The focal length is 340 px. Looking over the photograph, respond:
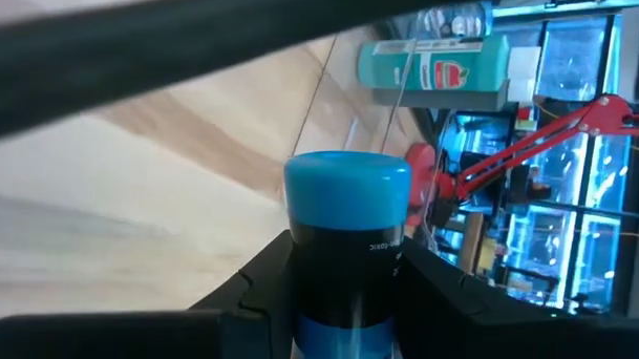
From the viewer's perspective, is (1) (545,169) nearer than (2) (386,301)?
No

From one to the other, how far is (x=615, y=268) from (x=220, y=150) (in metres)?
4.83

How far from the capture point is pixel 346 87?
14.15 inches

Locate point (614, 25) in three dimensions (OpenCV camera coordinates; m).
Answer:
(3.180, -1.659, 3.667)

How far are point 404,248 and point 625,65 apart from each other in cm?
485.1

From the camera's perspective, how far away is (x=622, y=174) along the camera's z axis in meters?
3.82

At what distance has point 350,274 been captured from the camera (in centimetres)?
8.0

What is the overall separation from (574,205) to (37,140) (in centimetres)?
488.3

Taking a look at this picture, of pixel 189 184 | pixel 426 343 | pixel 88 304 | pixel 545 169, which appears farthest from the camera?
pixel 545 169

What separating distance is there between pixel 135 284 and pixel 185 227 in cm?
4.2

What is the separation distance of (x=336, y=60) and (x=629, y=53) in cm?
471.5

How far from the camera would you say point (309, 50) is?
0.961 feet

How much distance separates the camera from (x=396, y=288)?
90 millimetres

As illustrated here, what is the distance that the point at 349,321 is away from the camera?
82 mm

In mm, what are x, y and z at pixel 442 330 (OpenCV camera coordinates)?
(25, 31, 69)

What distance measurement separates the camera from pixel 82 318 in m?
0.03

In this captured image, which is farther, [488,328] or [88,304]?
[88,304]

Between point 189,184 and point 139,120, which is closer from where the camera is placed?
point 139,120

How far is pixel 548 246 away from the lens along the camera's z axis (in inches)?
150.97

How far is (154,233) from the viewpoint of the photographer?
0.19m

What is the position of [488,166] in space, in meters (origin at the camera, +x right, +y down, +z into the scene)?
(0.267, -0.021, 0.537)

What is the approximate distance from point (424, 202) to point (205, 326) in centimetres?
57.4

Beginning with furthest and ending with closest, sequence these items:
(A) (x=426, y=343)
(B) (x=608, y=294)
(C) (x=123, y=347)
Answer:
(B) (x=608, y=294)
(A) (x=426, y=343)
(C) (x=123, y=347)
